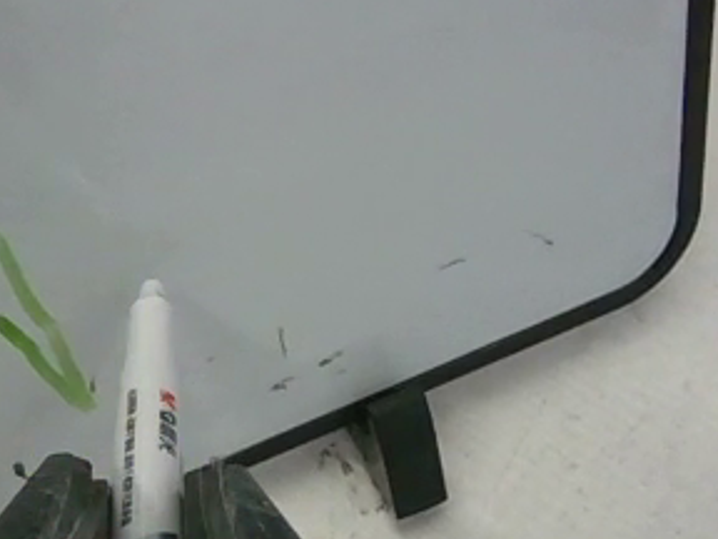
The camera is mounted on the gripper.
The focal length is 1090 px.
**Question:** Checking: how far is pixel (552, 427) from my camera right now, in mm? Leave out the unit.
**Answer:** 271

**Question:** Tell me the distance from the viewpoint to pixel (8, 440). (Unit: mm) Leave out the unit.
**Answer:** 212

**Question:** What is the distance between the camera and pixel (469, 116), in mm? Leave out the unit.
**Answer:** 219

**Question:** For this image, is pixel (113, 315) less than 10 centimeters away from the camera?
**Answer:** no

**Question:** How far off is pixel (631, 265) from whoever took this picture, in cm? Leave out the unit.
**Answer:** 26.2

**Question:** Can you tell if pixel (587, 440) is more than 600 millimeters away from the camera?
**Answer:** no

